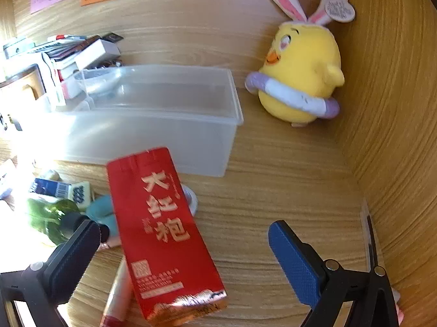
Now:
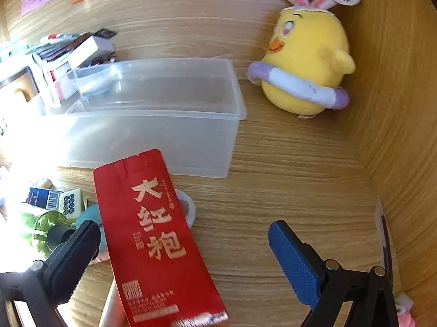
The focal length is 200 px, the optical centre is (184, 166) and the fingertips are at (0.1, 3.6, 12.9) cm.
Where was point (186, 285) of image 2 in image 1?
[189, 265]
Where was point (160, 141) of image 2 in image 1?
[163, 141]
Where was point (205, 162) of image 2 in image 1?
[204, 161]
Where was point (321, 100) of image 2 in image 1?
[312, 110]
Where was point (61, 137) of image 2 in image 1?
[68, 134]
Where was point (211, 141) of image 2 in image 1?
[210, 143]
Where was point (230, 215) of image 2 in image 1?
[227, 209]
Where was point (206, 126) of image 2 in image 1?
[207, 129]
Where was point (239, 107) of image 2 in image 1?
[237, 113]
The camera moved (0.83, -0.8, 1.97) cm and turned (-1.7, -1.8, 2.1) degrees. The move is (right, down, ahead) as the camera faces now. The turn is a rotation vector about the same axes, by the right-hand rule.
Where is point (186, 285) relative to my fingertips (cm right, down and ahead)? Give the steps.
In image 1: (189, 265)
Lens distortion: too large to triangulate
Depth ≈ 9.7 cm
Right of the camera ≈ 0.1 cm
Down from the camera ≈ 6.6 cm
Offset = (right, down, depth) − fingertips = (0.1, 6.6, 9.7) − (0.1, 3.6, 12.9) = (0.0, 3.0, -3.2) cm
Between the fingers? no
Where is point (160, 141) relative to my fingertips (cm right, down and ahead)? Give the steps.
In image 1: (163, 141)
Lens distortion: small
Without the rotation = (163, 141) rotated by (1.7, 1.8, -2.1) degrees = (168, 136)
Disparity in x = 168 − 160 = 8 px, too small to triangulate
Depth ≈ 16.5 cm
Right of the camera = (x − centre x) × depth ÷ focal length = (160 − 184) × 16.5 ÷ 200 = -2.0 cm
Down from the camera = (y − centre y) × depth ÷ focal length = (141 − 166) × 16.5 ÷ 200 = -2.1 cm
Offset = (right, down, depth) − fingertips = (-2.0, -2.1, 16.5) − (0.1, 3.6, 12.9) = (-2.1, -5.7, 3.6) cm
Between the fingers? no
